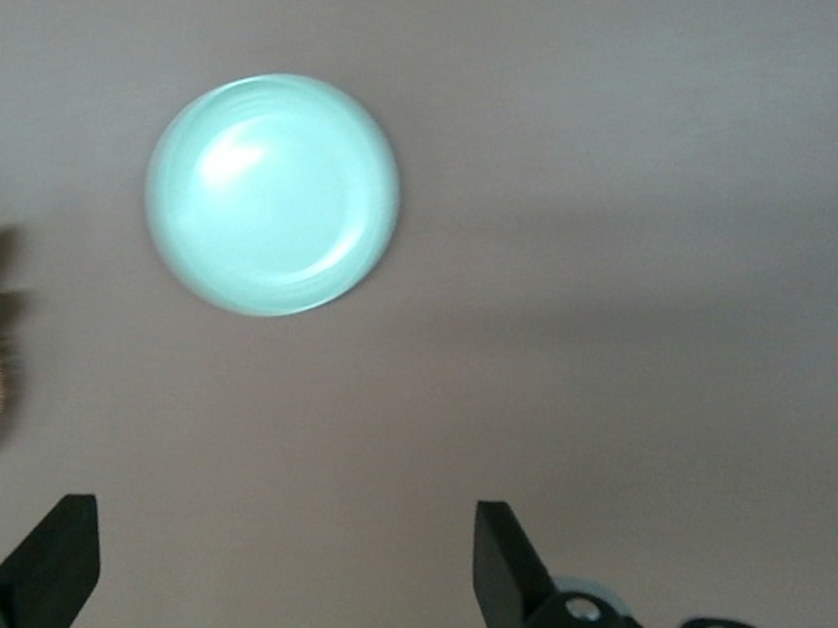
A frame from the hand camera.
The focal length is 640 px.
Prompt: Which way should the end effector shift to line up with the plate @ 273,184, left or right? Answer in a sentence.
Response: In the photo, the plate @ 273,184 is found to the left of the gripper.

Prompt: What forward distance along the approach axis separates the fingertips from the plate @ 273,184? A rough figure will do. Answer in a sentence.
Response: To be level with the plate @ 273,184, the gripper must still advance 40 centimeters.

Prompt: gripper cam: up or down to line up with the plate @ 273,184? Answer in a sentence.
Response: In this camera frame, the fingers aim at the plate @ 273,184 once they move up.

